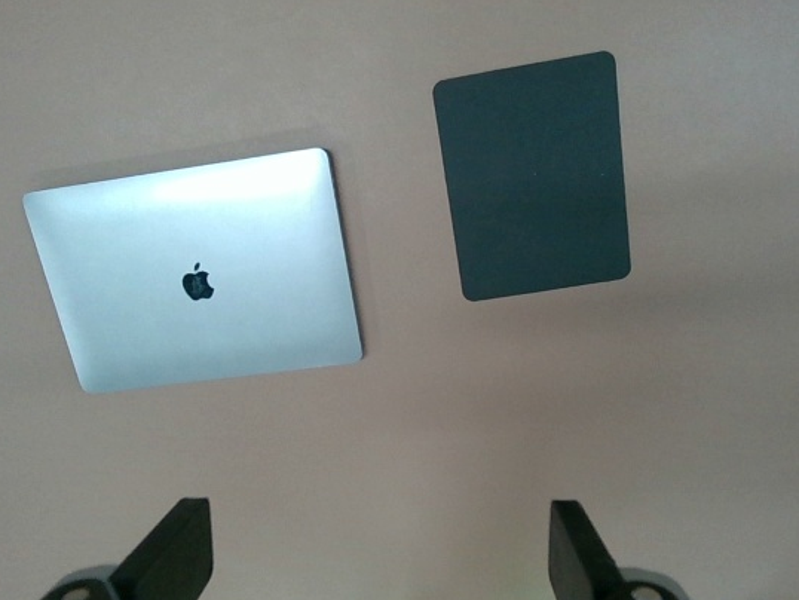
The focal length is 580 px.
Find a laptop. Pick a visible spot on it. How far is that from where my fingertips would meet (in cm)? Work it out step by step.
Where the fingertips would meet: pixel (379, 530), depth ≈ 16.4 cm
Laptop: pixel (205, 272), depth ≈ 56.3 cm
Ahead = object depth - fingertip depth = 56.3 - 16.4 = 39.9 cm
Right of the fingertips ≈ -19.6 cm
Down from the fingertips ≈ -10.1 cm
Distance = sqrt(ahead^2 + right^2 + down^2) = sqrt(39.9^2 + (-19.6)^2 + (-10.1)^2) = 45.6 cm
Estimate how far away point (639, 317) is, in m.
0.570
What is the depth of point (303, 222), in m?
0.546
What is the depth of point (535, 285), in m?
0.565
